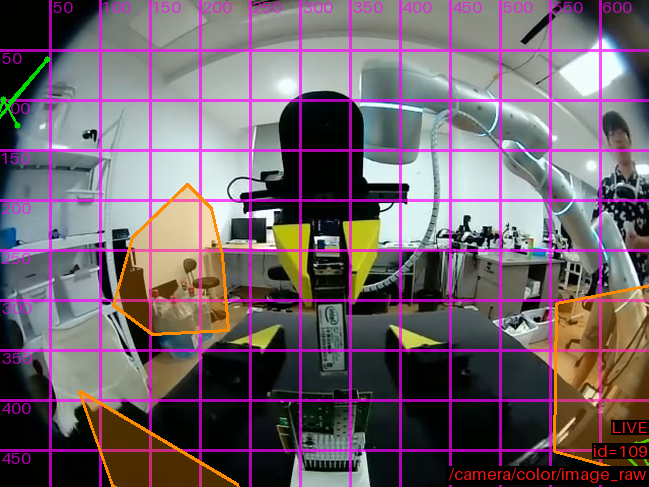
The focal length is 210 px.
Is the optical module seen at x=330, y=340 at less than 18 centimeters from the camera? Yes.
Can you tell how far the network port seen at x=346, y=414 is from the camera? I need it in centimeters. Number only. 10.3
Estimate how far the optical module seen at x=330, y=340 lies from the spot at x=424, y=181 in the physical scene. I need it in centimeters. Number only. 307.3
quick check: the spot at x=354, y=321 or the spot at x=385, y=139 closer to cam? spot at x=385, y=139
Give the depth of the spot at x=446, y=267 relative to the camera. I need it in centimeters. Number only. 235.6
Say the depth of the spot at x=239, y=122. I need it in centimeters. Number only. 258.9
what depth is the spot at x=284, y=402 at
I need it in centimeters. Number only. 11.2
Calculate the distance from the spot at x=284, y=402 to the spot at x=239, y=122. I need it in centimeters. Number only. 347.7
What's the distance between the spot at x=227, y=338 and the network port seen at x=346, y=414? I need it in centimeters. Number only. 40.7
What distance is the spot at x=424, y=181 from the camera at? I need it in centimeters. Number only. 271.4
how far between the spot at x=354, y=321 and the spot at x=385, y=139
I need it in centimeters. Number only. 44.7
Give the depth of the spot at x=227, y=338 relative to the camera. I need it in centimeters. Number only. 40.9
